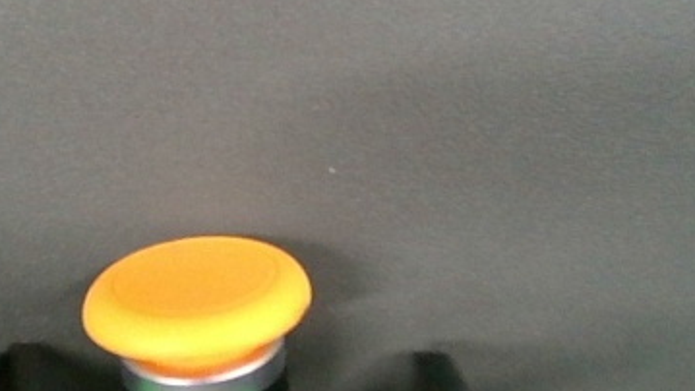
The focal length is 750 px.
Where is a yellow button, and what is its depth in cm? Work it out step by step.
Position in the image: (188, 306)
Endpoints: (84, 305), (308, 305)
Span in the image = 308 − 84 = 224 px
True span ≈ 3.9 cm
Distance = focal length × true span ÷ span in the image = 750 × 3.9 ÷ 224 = 13.1 cm
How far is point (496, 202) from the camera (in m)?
0.149
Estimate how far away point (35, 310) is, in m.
0.153
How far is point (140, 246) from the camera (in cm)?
15.1
